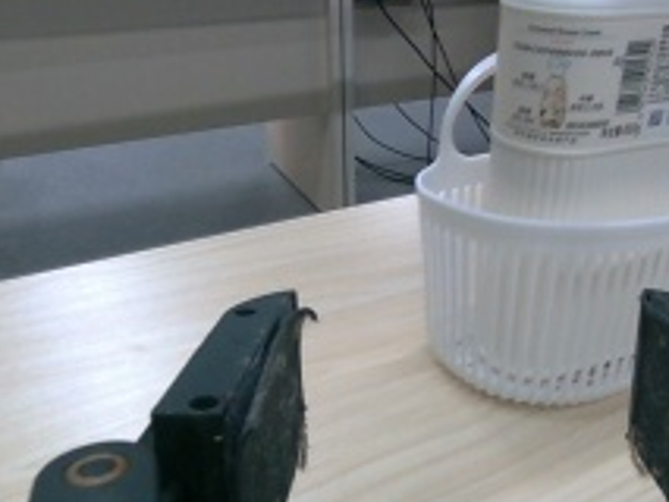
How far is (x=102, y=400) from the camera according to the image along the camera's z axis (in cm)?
32.1

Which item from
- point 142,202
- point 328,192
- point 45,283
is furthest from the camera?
point 142,202

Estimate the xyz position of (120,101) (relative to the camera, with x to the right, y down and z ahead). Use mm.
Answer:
(-446, -314, 1521)

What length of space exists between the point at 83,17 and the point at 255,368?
1496 millimetres

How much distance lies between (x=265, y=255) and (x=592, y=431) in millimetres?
231

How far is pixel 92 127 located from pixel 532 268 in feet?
4.638

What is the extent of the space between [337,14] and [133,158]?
105.4cm

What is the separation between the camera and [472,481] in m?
0.261

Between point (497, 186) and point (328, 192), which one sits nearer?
point (497, 186)

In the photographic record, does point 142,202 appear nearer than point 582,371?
No

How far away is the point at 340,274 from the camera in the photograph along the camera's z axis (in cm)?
41.1

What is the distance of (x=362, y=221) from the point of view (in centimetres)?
47.3

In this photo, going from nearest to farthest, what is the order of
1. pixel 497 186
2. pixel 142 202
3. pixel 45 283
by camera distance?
pixel 497 186 < pixel 45 283 < pixel 142 202

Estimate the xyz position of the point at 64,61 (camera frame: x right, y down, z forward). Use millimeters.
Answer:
(-530, -375, 1441)

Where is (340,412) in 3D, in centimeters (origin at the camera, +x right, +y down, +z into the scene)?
(0.3, 7.2, 30.2)

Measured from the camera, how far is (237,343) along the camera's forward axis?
8.7 cm

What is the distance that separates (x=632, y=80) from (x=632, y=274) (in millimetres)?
75

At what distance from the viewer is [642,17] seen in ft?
0.774

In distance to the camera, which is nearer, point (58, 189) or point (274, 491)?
point (274, 491)

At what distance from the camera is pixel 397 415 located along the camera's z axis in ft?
0.973

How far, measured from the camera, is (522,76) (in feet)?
0.824

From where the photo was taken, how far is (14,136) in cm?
146.9

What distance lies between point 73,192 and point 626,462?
82.27 inches
